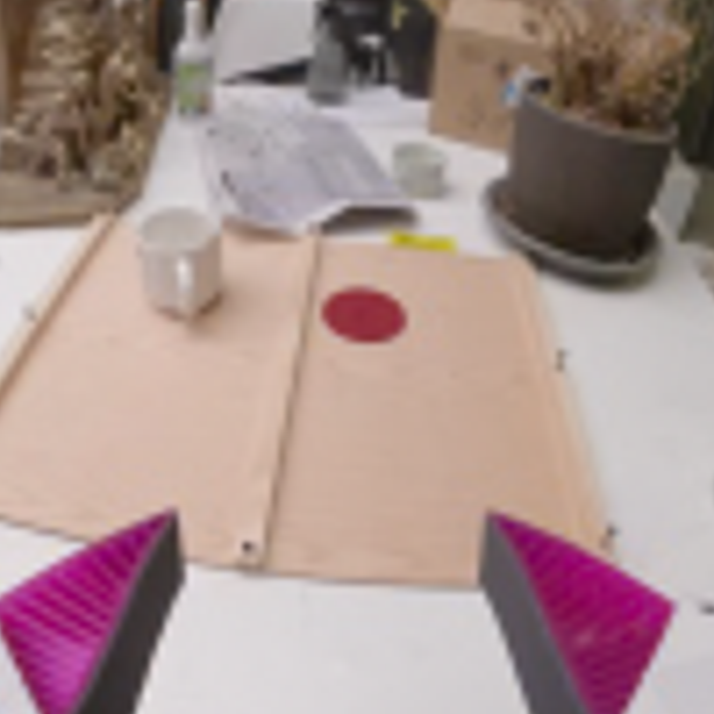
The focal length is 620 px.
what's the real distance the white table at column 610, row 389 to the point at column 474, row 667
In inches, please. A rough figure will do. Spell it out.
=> Fourteen inches
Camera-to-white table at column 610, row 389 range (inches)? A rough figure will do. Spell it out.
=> Twenty-five inches
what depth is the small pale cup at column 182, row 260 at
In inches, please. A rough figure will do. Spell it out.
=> Twenty-three inches
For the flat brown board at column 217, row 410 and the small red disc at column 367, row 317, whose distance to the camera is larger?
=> The small red disc
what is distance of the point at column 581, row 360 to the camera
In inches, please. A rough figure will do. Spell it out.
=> Twenty-six inches
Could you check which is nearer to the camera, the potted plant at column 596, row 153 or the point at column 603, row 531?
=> The point at column 603, row 531
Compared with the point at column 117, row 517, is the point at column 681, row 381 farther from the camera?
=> Yes
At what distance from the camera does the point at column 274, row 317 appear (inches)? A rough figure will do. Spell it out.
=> Twenty-six inches
